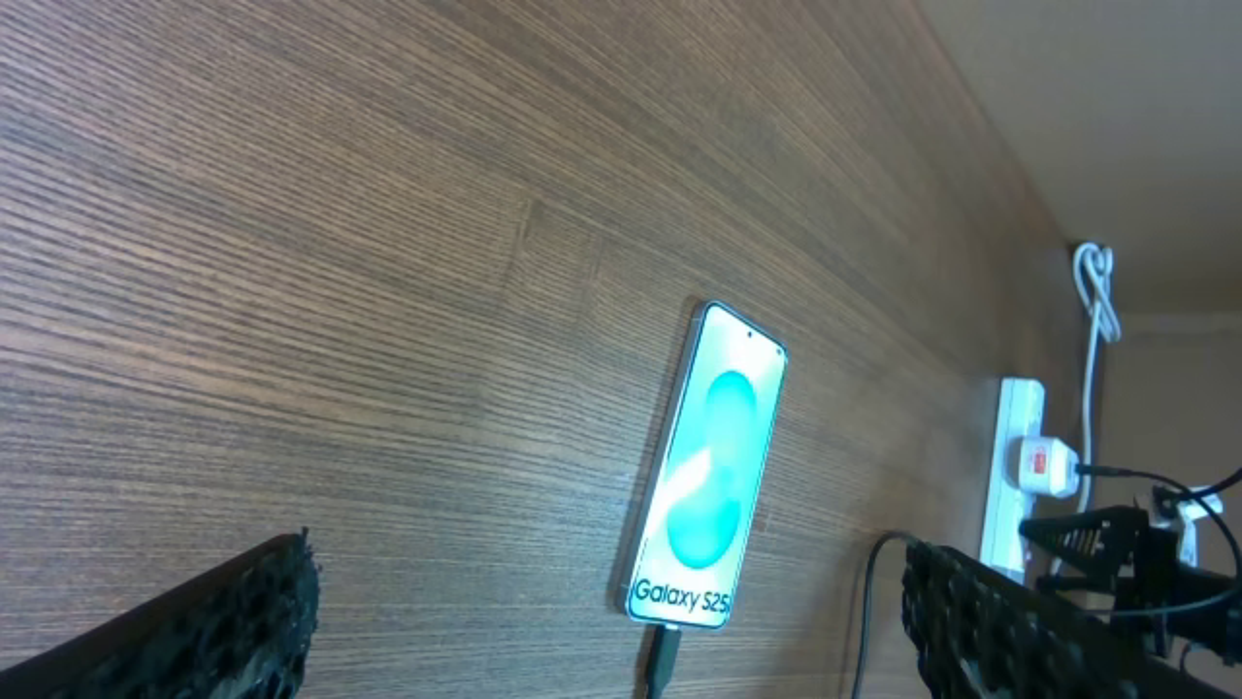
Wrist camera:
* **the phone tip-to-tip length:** 146 millimetres.
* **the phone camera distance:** 304 millimetres.
